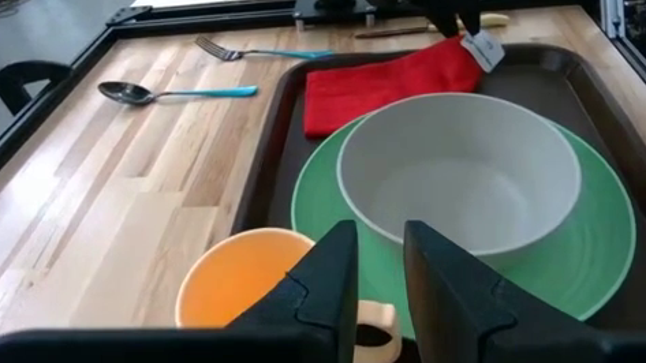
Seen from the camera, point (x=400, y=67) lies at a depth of 53.3 cm.
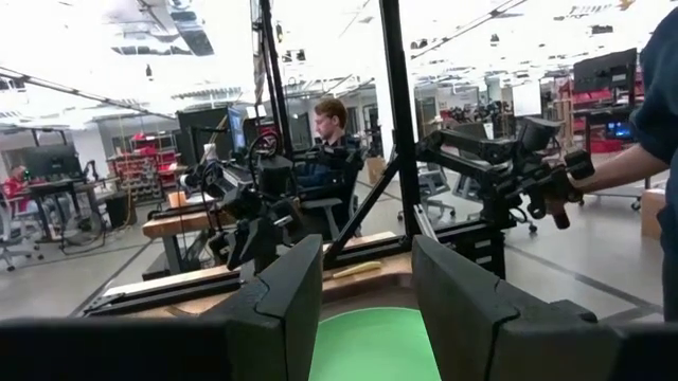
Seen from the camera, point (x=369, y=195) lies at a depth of 80.3 cm.
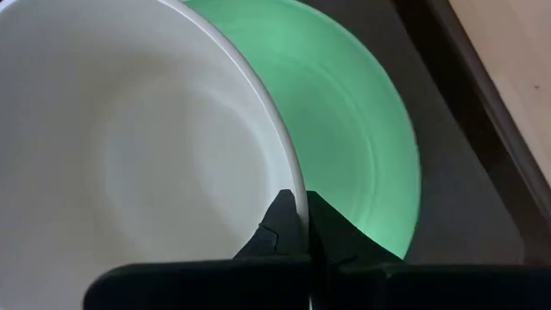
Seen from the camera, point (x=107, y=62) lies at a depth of 13.7 cm.
